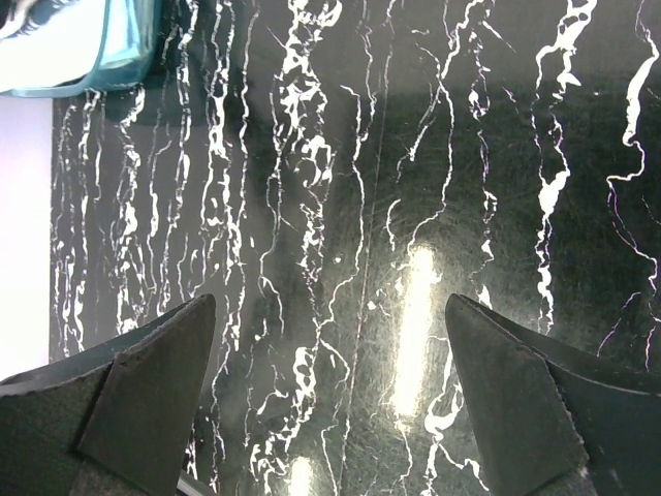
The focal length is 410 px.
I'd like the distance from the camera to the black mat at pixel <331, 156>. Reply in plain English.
Roughly 13.6 inches.
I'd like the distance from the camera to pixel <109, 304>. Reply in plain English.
Roughly 22.1 inches.
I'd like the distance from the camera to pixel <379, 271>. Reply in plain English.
Roughly 12.8 inches.
